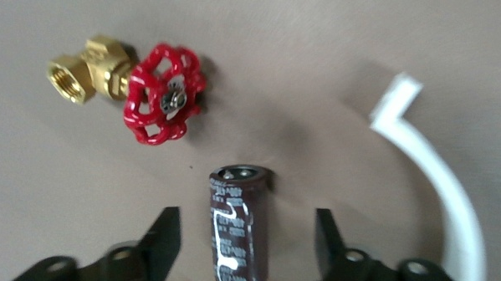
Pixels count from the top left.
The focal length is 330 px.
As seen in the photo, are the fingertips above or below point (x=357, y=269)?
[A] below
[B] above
[B] above
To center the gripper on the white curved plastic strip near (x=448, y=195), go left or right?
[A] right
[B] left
[A] right
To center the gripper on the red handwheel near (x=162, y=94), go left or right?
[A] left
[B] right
[A] left
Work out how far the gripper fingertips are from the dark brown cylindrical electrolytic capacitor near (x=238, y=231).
0.5 cm.
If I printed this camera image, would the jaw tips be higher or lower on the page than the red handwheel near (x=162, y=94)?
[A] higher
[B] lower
[B] lower
